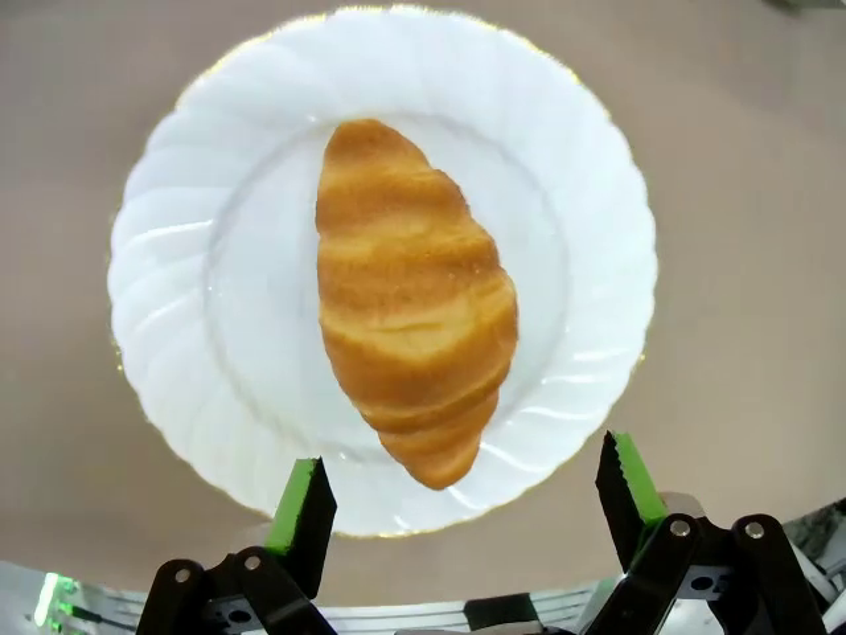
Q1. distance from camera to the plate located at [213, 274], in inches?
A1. 6.5

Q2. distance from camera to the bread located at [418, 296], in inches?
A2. 5.7

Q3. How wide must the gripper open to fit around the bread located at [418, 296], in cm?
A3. 6.6

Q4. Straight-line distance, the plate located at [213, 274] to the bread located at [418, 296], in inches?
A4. 3.1

